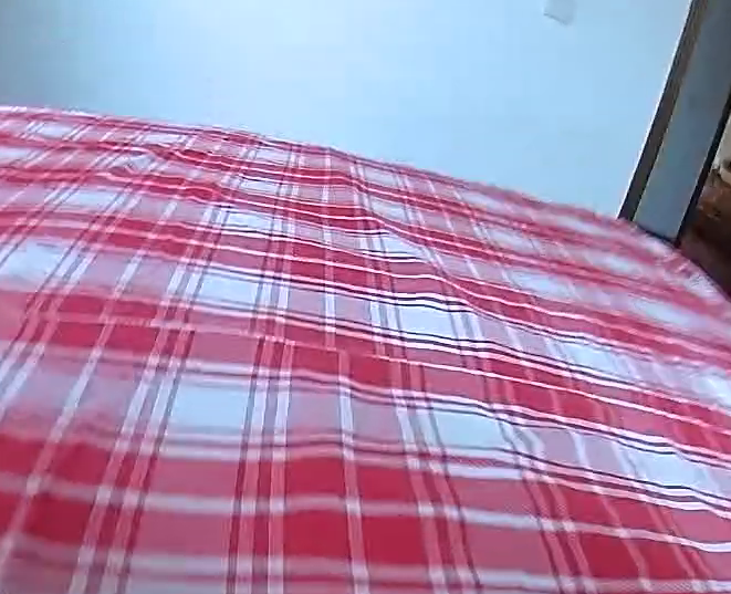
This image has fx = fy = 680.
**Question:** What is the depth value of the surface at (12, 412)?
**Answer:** I'd estimate 13.3 in.

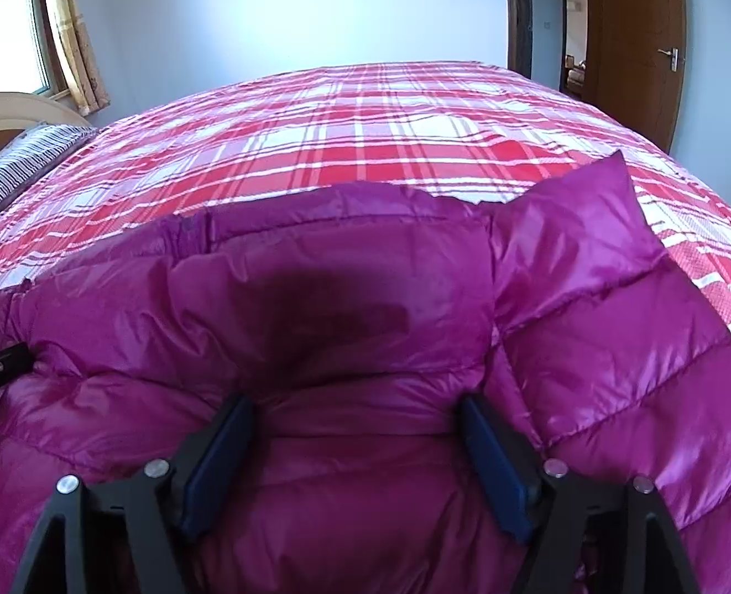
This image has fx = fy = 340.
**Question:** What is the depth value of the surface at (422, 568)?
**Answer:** I'd estimate 2.5 in.

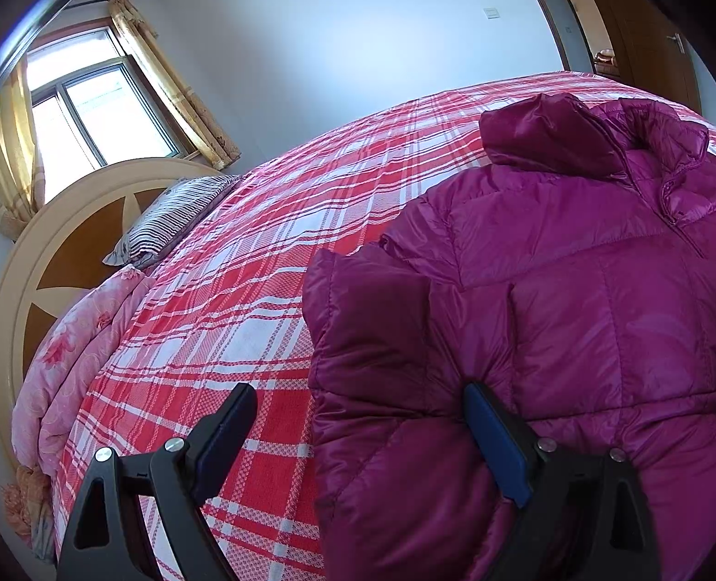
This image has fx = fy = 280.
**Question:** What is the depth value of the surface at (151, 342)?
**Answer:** I'd estimate 12.5 in.

